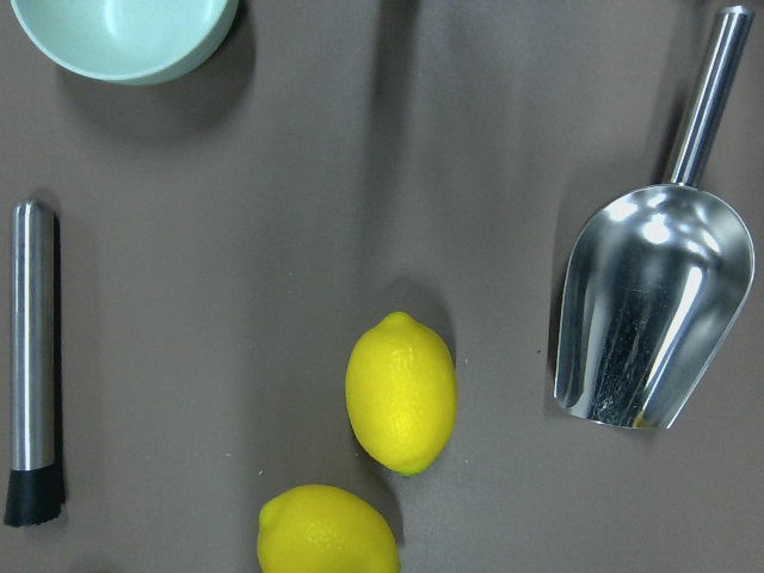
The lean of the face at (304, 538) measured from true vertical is 68°.
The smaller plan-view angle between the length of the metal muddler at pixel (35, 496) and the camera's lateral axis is 89°.
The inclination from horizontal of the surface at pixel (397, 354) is 23°.
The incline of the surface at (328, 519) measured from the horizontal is 48°.
